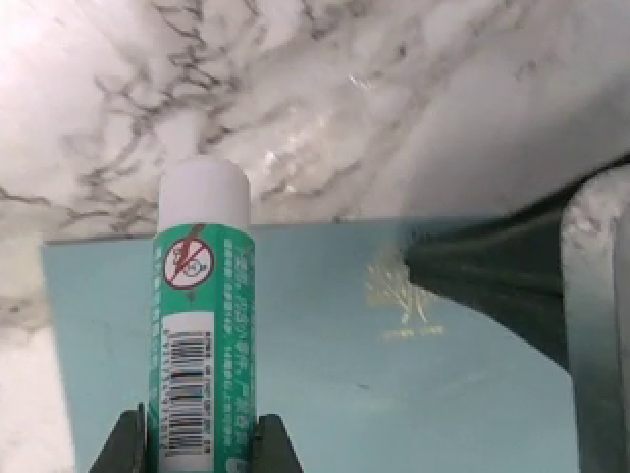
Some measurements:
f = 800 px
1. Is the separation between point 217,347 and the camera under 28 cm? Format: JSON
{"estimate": true}
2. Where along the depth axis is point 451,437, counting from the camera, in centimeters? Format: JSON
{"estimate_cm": 27.2}
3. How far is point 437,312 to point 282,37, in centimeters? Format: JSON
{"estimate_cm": 9.6}
